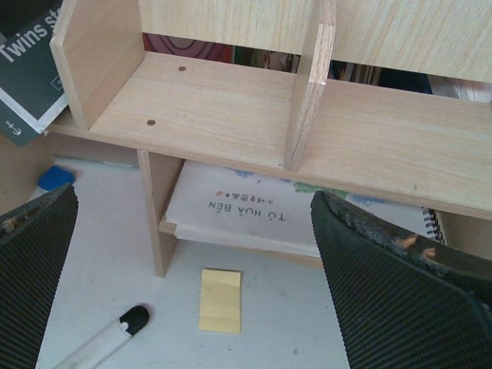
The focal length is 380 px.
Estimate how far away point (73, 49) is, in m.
0.29
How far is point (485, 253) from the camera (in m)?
0.33
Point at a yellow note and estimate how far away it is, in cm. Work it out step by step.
Position in the image: (220, 300)
Endpoints: (218, 331), (222, 270)
Apparent size = √((222 − 218)² + (331 − 270)²) = 61 px
Real size ≈ 7.6 cm
Depth = focal length × real size / apparent size = 380 × 7.6 / 61 = 47.3 cm
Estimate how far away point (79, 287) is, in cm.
49.2
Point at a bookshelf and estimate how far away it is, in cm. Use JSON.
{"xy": [275, 110], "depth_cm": 36.2}
